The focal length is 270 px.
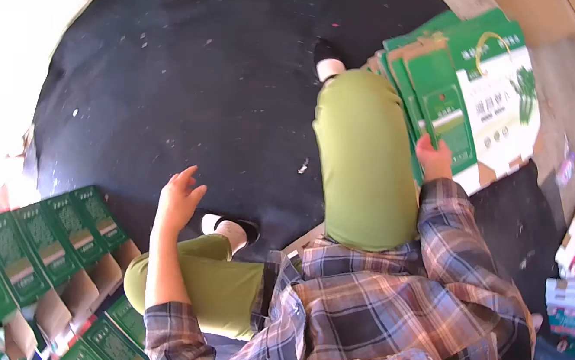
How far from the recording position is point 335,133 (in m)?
0.336

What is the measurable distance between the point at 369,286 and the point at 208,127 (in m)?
0.652

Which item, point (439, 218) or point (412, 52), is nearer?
point (439, 218)

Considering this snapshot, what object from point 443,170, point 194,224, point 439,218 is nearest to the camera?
point 439,218

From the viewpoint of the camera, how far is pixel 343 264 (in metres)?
0.379

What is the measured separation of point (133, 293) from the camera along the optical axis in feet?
1.244

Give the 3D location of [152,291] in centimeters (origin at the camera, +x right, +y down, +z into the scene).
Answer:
(-21.2, 17.2, 34.9)

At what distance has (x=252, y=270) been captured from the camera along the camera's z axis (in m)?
0.489

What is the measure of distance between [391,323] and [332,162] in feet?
0.733

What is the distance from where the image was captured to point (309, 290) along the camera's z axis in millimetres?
312

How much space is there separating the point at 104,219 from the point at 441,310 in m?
0.992

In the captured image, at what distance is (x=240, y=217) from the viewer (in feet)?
2.527

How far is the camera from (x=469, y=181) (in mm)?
634

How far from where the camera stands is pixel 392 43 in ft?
1.838

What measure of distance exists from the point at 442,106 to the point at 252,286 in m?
0.607

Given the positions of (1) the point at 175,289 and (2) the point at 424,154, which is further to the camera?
(2) the point at 424,154

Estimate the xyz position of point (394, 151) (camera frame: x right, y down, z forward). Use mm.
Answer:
(139, -38, 326)

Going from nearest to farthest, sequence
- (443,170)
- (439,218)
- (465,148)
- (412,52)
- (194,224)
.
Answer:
(439,218)
(443,170)
(412,52)
(465,148)
(194,224)

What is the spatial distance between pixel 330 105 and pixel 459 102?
18.64 inches

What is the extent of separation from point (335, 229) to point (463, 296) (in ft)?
0.843

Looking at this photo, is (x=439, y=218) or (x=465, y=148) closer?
(x=439, y=218)

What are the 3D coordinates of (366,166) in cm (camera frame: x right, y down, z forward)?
(10.4, -1.9, 34.1)

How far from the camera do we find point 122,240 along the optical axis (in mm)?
820
